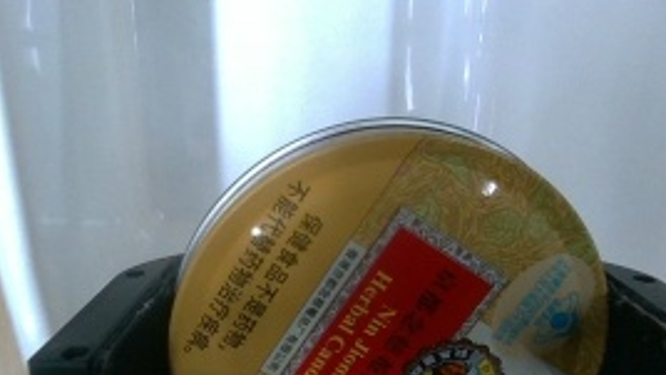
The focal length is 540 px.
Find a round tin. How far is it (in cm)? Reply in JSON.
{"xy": [388, 314], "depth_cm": 7.9}
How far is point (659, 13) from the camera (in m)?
0.255
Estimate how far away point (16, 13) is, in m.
0.208
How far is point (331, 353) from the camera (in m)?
0.081
